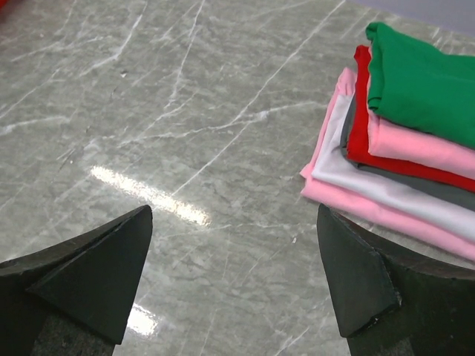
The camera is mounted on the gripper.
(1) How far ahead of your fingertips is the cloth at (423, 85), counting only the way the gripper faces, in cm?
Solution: 17.1
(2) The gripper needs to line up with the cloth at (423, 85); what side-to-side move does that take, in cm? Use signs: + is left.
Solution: -18.1
